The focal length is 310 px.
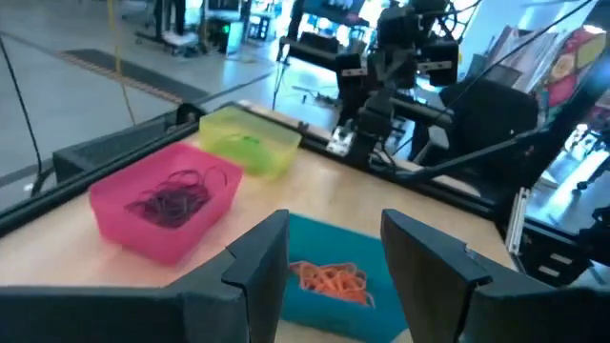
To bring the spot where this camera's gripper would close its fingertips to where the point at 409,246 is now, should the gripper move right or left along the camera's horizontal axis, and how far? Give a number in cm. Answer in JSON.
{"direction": "right", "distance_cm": 1.8}

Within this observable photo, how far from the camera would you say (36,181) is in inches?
46.64

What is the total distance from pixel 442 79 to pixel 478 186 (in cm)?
59.5

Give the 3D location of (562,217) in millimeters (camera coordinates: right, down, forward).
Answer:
(2490, 418, 2979)

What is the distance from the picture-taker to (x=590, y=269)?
0.746 m

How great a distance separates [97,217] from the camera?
0.367 m

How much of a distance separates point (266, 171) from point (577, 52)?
14.446 feet

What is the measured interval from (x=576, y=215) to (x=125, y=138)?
156.34 inches

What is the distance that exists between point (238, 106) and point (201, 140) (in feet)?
0.920

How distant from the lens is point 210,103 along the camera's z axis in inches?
121.36

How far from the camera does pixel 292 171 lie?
67.1 cm

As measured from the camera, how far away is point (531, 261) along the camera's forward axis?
2.454ft

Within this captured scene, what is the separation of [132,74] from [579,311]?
377.7cm

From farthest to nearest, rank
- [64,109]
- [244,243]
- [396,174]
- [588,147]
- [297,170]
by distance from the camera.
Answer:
[588,147] > [64,109] > [396,174] > [297,170] > [244,243]

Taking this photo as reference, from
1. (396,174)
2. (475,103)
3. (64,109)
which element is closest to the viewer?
(396,174)

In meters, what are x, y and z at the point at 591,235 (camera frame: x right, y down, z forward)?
(0.672, 0.144, 0.724)

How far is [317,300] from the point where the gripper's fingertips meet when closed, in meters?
0.250

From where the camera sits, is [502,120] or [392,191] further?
[502,120]

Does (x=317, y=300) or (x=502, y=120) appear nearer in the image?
(x=317, y=300)

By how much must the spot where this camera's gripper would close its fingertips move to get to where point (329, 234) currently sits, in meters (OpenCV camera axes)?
(0.021, 0.067, 0.332)

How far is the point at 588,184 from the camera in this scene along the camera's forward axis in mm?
3613

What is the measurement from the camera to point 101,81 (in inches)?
112.70

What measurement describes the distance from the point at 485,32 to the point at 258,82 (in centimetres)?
310.4

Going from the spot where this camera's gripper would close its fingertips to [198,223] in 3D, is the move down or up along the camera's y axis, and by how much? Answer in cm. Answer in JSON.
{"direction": "down", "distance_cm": 4.3}

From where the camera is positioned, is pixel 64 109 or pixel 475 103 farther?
pixel 64 109

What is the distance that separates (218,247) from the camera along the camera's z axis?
0.431 m

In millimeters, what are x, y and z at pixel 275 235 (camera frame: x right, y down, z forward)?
(-9, 16, 83)
